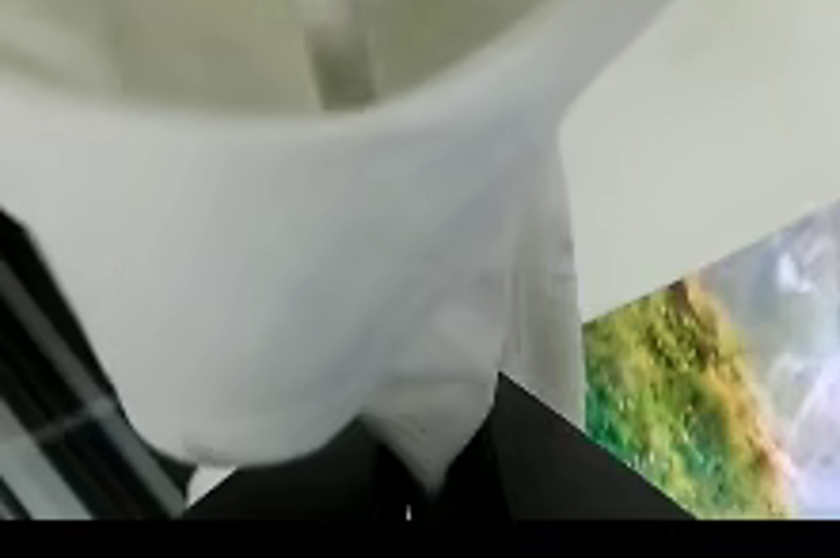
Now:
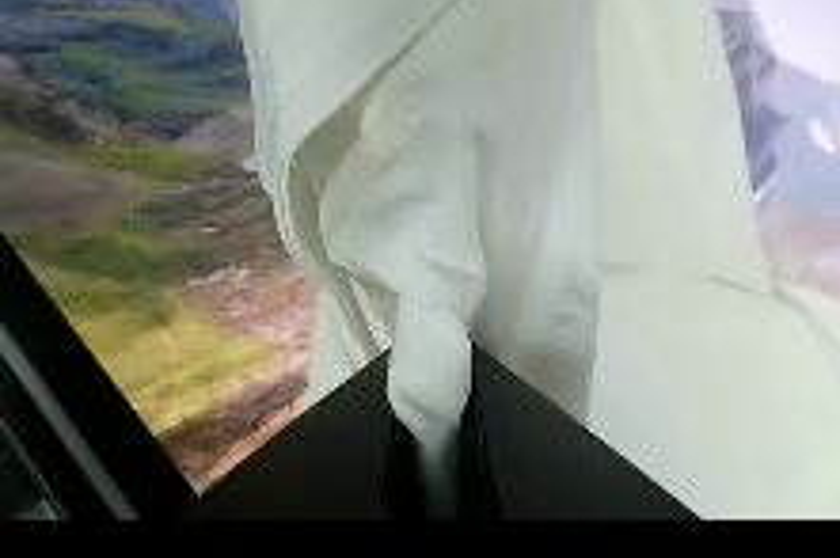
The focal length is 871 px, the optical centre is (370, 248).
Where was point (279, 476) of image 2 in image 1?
on the gripper
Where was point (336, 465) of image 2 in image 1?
on the gripper
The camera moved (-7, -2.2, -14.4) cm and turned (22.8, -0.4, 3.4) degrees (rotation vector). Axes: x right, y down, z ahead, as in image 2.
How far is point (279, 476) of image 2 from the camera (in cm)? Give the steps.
In image 1: it moves with the camera, so can't triangulate
Estimated depth ≈ 11.8 cm
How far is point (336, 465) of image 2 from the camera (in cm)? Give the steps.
In image 1: it moves with the camera, so can't triangulate
Estimated depth ≈ 12.1 cm
